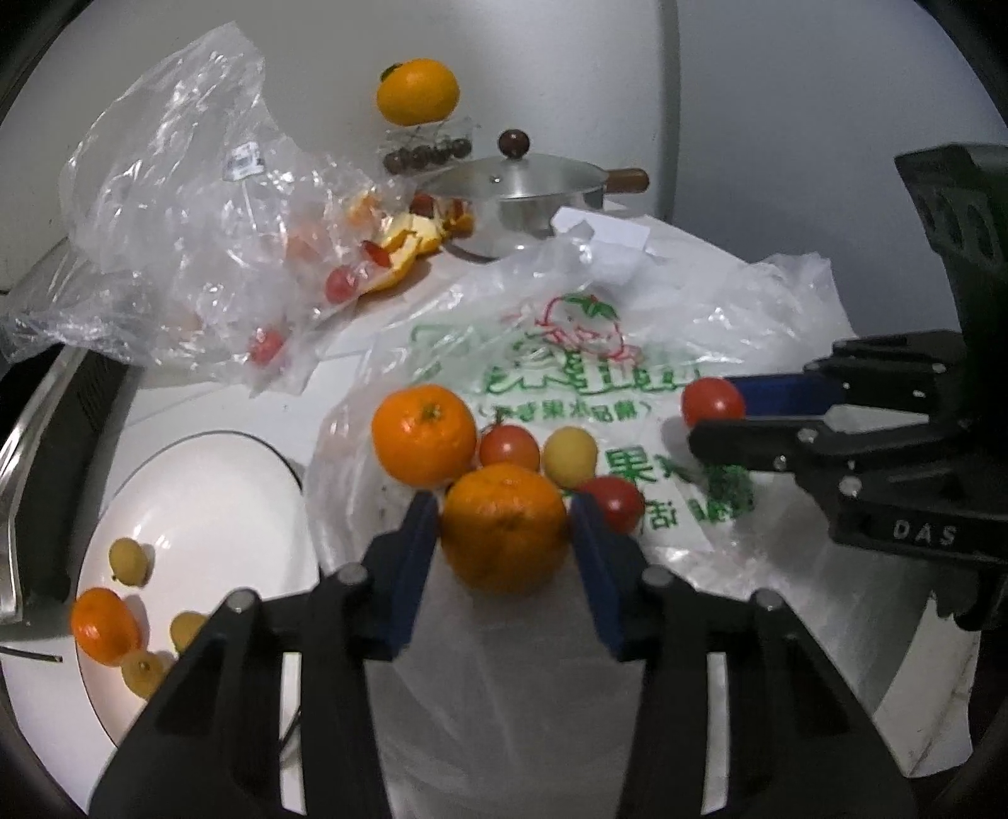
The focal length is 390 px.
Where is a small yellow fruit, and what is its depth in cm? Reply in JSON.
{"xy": [571, 455], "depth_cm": 15.1}
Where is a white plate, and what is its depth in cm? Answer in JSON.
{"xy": [208, 492], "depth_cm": 15.5}
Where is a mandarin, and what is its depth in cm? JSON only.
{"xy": [504, 530], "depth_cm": 11.0}
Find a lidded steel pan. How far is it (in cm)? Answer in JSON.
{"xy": [523, 189], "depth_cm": 27.2}
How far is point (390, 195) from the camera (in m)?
0.342
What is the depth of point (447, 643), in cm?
11.8
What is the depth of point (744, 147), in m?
0.338
